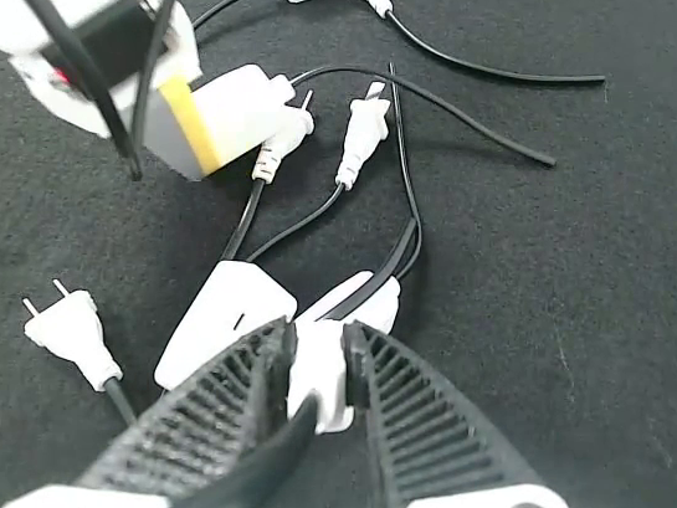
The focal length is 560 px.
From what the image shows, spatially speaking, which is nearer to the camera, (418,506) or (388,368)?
(418,506)

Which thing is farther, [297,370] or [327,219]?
[327,219]

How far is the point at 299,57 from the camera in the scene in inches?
11.30

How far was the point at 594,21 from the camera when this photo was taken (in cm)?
29.3

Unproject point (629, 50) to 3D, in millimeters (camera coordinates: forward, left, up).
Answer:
(282, -147, 103)

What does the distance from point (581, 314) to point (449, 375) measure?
0.058 m

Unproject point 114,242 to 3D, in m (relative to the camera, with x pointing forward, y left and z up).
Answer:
(0.236, 0.093, 0.005)

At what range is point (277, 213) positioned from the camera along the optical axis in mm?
241

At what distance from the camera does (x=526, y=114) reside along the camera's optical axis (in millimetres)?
264

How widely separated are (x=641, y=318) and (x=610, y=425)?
0.146 ft

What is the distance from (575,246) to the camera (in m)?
0.229

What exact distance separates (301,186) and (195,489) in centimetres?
17.8

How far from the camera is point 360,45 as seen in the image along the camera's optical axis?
0.951 feet

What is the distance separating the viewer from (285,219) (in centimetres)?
24.0

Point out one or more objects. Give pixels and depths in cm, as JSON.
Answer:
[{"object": "white plug", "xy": [380, 309], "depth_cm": 19.2}, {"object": "loose two-prong plug", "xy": [70, 326], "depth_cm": 20.5}]

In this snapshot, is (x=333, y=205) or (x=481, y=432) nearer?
(x=481, y=432)

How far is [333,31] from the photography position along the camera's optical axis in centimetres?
29.6

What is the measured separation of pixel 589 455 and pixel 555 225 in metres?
0.091
